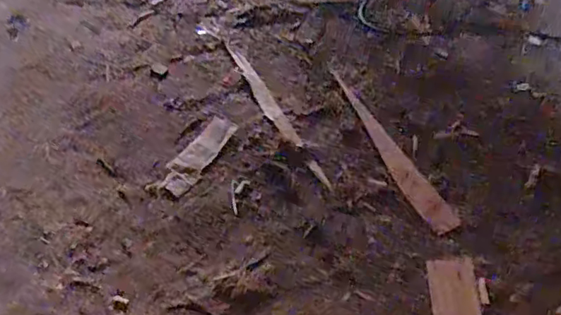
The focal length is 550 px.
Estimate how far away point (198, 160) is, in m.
0.82
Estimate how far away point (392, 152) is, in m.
0.80
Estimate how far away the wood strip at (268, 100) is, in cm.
89.7
